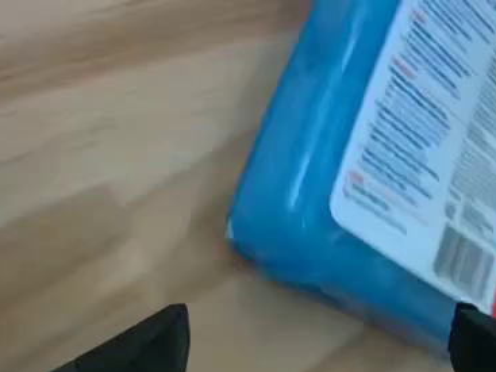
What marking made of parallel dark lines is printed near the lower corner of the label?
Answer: It is a barcode.
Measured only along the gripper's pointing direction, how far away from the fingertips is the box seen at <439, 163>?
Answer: It's 1.6 in.
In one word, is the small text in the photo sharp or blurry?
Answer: Blurry
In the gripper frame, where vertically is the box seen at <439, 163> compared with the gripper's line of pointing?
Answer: Around 1.3 in up, I think.
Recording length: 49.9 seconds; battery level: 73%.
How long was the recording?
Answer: The recording was 49.9 seconds long.
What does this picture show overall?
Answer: A shiny blue package with a white printed label lies on a light wooden surface, with two dark gripper tips at the bottom edge.
